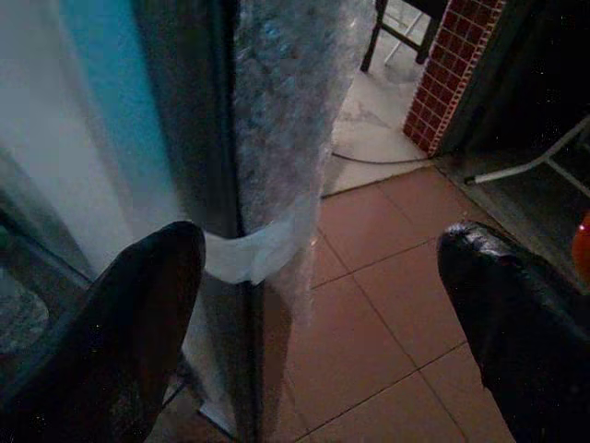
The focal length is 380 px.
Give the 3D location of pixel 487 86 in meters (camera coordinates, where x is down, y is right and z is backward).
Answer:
(-0.408, 0.557, -1.098)

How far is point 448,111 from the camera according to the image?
114.0 cm

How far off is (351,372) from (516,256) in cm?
81.4

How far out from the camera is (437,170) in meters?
1.210

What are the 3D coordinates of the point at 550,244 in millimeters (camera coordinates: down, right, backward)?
(54, 707, -1046)

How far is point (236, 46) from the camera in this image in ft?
0.271

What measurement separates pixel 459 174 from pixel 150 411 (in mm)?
1276

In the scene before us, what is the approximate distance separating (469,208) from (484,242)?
113.1cm

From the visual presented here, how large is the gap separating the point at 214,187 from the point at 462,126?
1.260m

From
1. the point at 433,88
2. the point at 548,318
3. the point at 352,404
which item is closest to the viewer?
the point at 548,318

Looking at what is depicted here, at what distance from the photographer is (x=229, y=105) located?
91 mm

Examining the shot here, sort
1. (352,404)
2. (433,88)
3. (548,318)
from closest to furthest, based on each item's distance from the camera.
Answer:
(548,318) < (352,404) < (433,88)

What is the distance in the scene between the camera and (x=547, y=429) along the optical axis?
0.064m

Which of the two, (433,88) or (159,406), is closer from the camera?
(159,406)

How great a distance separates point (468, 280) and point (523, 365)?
2.3cm

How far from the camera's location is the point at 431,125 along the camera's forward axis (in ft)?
3.980

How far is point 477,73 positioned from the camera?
1.044m

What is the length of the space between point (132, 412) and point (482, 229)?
83 millimetres

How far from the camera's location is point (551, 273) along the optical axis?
0.227 ft

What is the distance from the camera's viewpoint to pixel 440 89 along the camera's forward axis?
1139 millimetres

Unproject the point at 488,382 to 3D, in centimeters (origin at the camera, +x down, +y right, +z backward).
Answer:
(3.3, 4.0, -7.9)

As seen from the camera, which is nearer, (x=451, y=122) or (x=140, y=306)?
(x=140, y=306)
